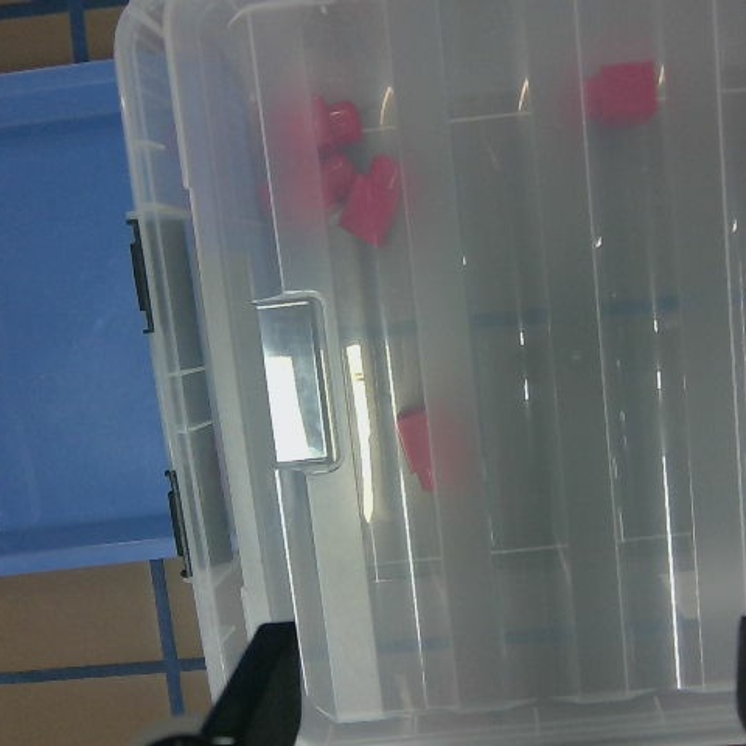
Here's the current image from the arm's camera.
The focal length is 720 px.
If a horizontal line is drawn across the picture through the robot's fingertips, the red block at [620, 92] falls above it.
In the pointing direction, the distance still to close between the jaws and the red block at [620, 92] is 17cm.
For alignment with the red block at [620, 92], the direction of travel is right.
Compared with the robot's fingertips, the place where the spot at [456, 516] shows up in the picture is higher.
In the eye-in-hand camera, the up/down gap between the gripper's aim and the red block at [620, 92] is 16cm up.
